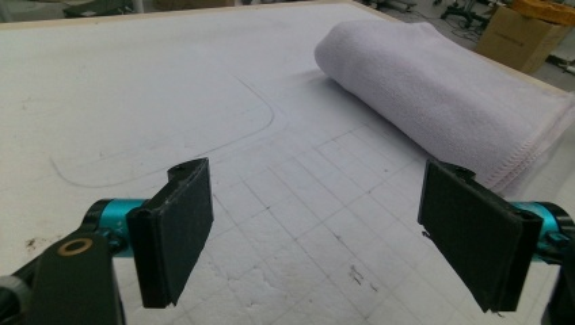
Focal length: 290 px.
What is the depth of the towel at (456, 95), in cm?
20.4
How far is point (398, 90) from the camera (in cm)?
21.4
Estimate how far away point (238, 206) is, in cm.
15.6
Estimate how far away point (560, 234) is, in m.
0.07
